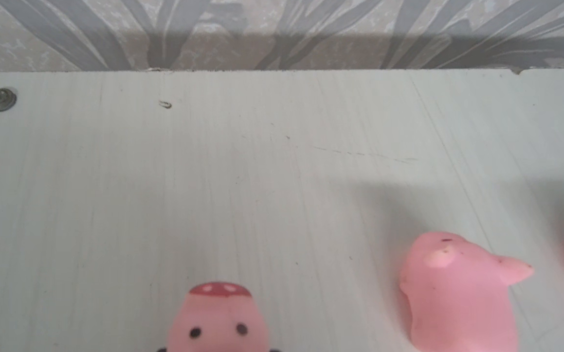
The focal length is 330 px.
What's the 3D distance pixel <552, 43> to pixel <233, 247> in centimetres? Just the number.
48
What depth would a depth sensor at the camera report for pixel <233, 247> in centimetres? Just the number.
13
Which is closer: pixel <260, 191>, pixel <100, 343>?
pixel <100, 343>
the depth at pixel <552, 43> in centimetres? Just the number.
45
